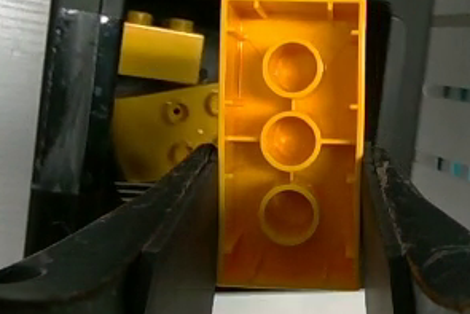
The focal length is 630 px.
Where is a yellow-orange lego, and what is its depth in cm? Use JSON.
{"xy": [292, 51], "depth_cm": 14.6}
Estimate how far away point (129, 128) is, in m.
0.22
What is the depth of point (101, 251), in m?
0.08
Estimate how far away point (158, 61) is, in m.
0.23
